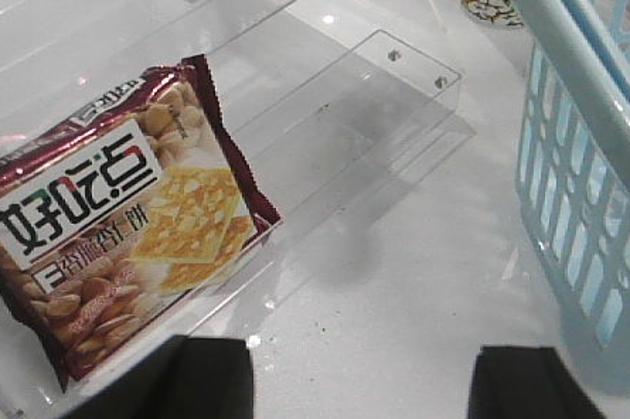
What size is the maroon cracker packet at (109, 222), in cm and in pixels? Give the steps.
True span ≈ 13.8 cm
Edges: (0, 293), (234, 142)
Apparent span = √((234 - 0)² + (293 - 142)²) = 278 px
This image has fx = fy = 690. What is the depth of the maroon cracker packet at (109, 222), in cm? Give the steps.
Distance = focal length × true span / apparent span = 690 × 13.8 / 278 = 34.3 cm
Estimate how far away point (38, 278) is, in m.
0.323
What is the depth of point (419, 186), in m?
0.468
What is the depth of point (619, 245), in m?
0.304
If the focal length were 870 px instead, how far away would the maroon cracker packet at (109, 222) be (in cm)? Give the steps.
Distance = focal length × true span / apparent span = 870 × 13.8 / 278 = 43.2 cm
